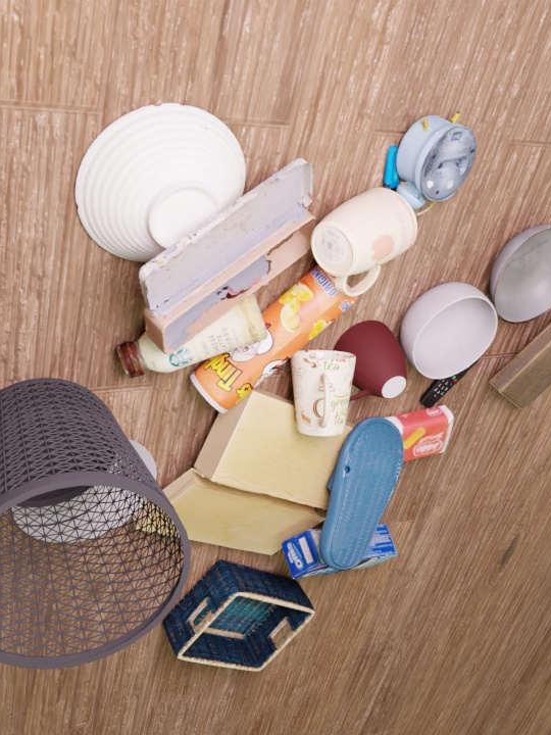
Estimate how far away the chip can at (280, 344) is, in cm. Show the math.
Edges: (202, 397), (334, 285)
True size across the view ≈ 20.5 cm
Apparent size = √((334 − 202)² + (397 − 285)²) = 173 px
Focal length ≈ 940 px
Distance from the camera = focal length × true size ÷ apparent size = 940 × 20.5 ÷ 173 = 111.4 cm
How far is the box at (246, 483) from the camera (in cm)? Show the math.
Edges: (282, 397), (220, 547)
True size across the view ≈ 21.7 cm
Apparent size = √((282 − 220)² + (547 − 397)²) = 162 px
Distance from the camera = focal length × true size ÷ apparent size = 940 × 21.7 ÷ 162 = 125.9 cm
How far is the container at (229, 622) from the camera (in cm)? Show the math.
Edges: (193, 662), (281, 575)
True size across the view ≈ 18.8 cm
Apparent size = √((281 − 193)² + (662 − 575)²) = 124 px
Distance from the camera = focal length × true size ÷ apparent size = 940 × 18.8 ÷ 124 = 142.5 cm
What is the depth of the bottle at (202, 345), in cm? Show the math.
Edges: (120, 367), (261, 315)
True size across the view ≈ 16.7 cm
Apparent size = √((261 − 120)² + (367 − 315)²) = 150 px
Distance from the camera = focal length × true size ÷ apparent size = 940 × 16.7 ÷ 150 = 104.7 cm
